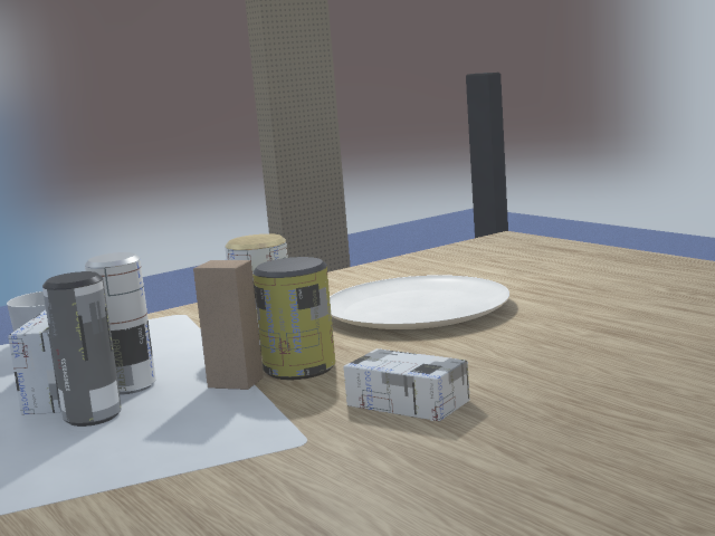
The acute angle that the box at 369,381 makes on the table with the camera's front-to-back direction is 54 deg.
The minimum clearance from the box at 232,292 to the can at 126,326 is 6 cm.
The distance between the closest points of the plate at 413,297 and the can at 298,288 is 8 cm.
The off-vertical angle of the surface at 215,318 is 0 deg.
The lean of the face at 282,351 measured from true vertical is 0 deg.
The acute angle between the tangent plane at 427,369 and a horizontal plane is 0 deg.
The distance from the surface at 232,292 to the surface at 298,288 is 6 cm.
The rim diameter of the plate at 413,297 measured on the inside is 22 cm.
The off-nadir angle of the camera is 77 deg.
